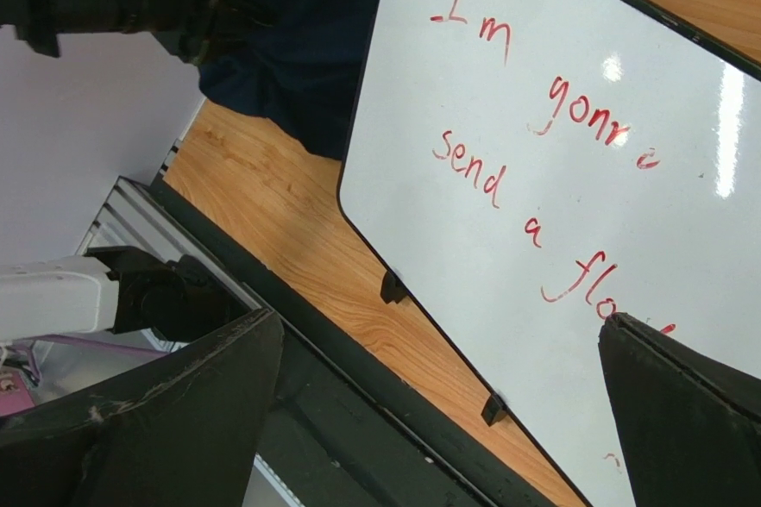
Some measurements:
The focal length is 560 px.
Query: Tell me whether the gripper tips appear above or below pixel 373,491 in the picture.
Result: above
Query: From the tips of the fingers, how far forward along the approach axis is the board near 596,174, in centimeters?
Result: 15.9 centimeters
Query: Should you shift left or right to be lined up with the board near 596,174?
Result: right
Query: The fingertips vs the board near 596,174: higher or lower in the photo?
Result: lower
